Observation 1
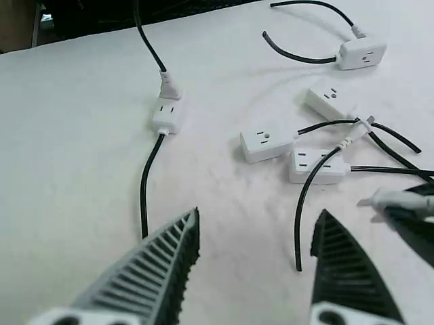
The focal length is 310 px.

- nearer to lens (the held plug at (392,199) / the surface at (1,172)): the held plug at (392,199)
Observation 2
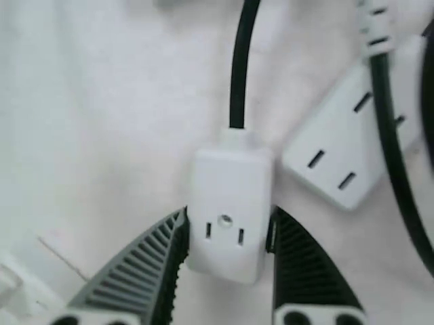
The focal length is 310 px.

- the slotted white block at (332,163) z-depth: 4.3 inches
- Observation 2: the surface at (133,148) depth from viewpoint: 5.5 inches
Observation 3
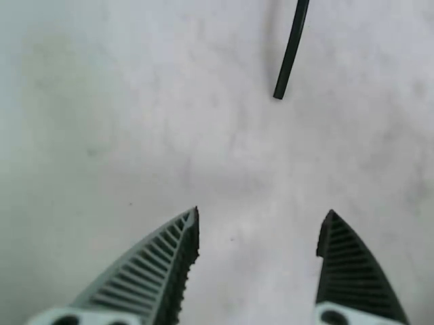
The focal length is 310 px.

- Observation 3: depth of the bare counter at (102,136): 6.6 inches
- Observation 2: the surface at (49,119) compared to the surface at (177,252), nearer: the surface at (177,252)
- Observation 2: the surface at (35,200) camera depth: 6.3 inches
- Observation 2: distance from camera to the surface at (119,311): 3.0 inches
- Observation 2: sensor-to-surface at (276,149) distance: 4.9 inches
